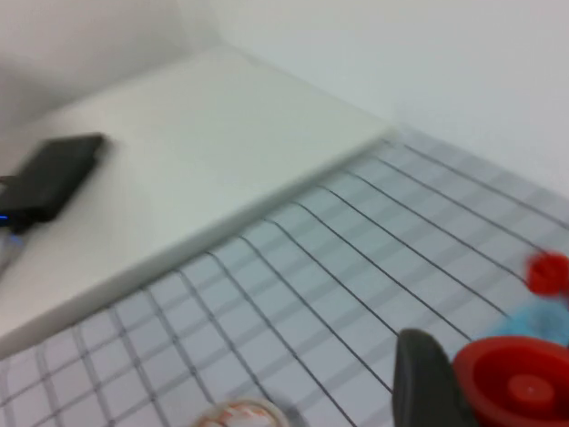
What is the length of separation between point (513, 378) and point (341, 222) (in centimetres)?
48.5

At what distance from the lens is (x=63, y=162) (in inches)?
33.20

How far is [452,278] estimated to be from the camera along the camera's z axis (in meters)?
0.50

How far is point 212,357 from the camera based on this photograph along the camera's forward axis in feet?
1.63

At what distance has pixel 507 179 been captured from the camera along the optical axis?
0.58 m

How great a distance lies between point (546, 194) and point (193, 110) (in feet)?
1.93

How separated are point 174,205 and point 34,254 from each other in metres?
0.19

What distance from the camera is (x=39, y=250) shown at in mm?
712

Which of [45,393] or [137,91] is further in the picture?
[137,91]

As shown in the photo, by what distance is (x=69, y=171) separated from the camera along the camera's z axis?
2.664 feet

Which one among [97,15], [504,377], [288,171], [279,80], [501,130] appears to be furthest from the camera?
[97,15]

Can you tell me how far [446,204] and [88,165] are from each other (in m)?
0.54

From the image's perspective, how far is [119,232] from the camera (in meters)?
0.70

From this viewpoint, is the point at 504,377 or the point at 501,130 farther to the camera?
the point at 501,130

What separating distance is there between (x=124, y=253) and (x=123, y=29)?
74.7 cm

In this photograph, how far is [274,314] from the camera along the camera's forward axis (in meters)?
0.52

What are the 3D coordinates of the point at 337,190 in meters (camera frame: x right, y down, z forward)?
(0.062, -0.027, 0.641)

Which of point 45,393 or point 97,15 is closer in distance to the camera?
point 45,393

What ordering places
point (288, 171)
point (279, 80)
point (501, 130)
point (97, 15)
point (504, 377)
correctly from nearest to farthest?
point (504, 377), point (501, 130), point (288, 171), point (279, 80), point (97, 15)

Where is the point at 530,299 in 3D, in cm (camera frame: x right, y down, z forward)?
(20.2, 7.1, 45.9)

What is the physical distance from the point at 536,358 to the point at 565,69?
0.43 meters

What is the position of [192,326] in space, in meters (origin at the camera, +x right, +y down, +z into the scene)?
(-0.090, 0.110, 0.534)

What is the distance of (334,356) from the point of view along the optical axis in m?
0.46
